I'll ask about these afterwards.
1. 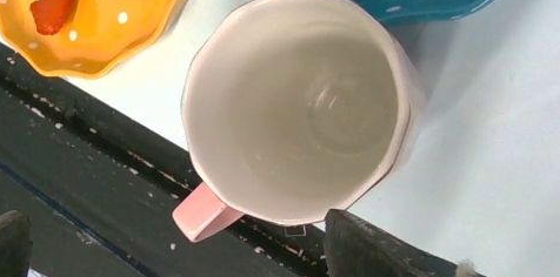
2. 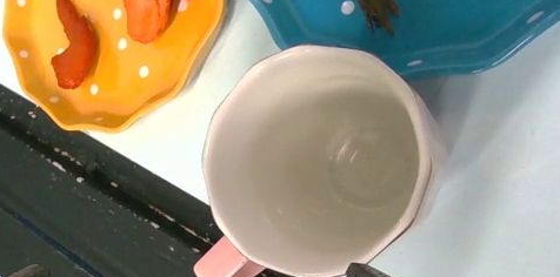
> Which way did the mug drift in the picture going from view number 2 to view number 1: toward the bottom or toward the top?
toward the top
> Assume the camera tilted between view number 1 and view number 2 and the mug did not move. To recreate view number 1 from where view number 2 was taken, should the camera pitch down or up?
down
